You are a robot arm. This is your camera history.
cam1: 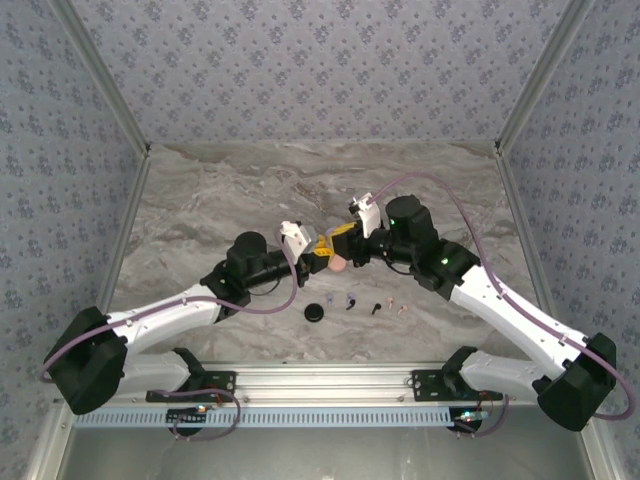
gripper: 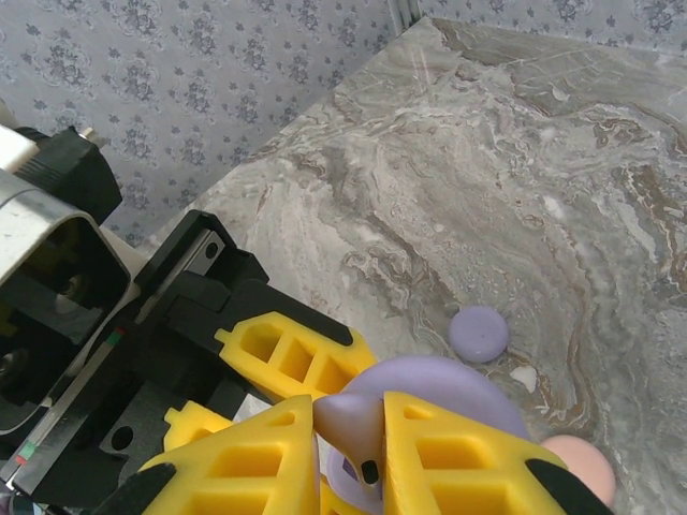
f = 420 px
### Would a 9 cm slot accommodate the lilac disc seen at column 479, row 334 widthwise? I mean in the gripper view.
Yes.

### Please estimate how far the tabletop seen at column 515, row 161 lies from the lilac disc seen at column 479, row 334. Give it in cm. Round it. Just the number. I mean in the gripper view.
22

